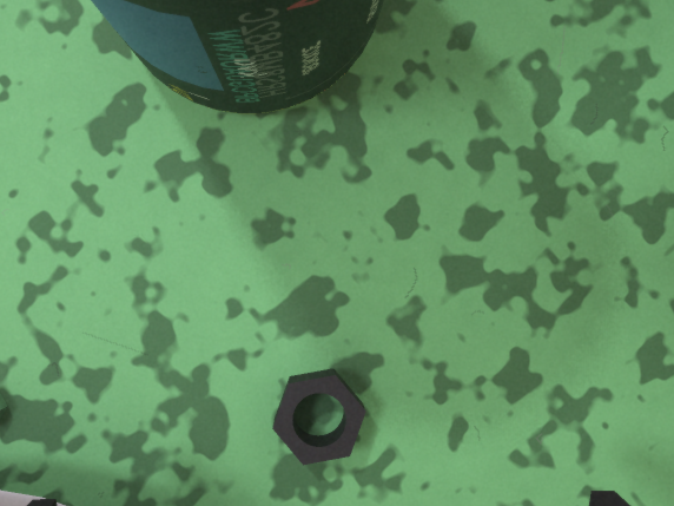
Which is closest to the gripper fingers — the nut at pixel x=326, y=442 or the surface at x=375, y=260?

nut at pixel x=326, y=442

